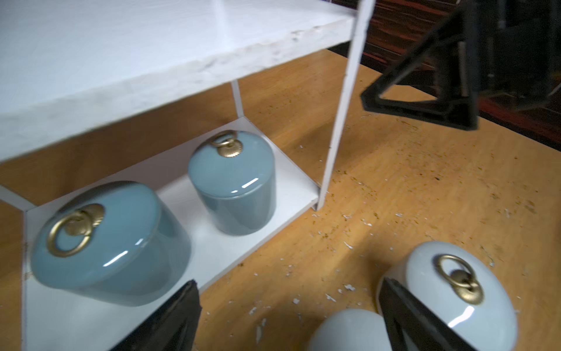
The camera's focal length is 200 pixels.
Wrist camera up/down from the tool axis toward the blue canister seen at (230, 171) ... Up.
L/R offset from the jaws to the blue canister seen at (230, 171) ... Left: 4.4 cm.
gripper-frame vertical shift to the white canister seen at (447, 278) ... Down: 3.6 cm.
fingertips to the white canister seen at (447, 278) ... 12.4 cm.
